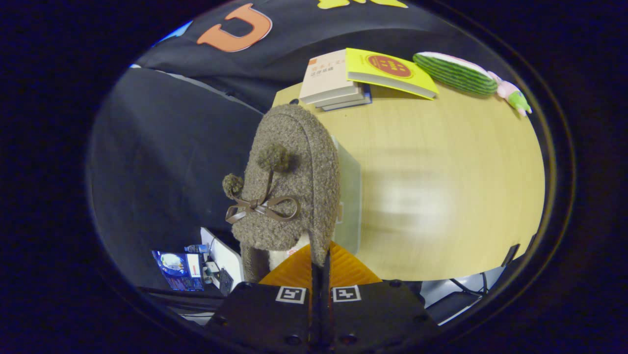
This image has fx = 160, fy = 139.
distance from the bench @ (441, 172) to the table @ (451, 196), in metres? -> 0.071 m.
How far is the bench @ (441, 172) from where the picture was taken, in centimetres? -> 29.8 cm.
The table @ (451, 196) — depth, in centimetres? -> 27.7 cm.
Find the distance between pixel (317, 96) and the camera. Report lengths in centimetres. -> 39.7 cm.
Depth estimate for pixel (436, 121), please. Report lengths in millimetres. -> 317 mm.
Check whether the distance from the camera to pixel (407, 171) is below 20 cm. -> No.
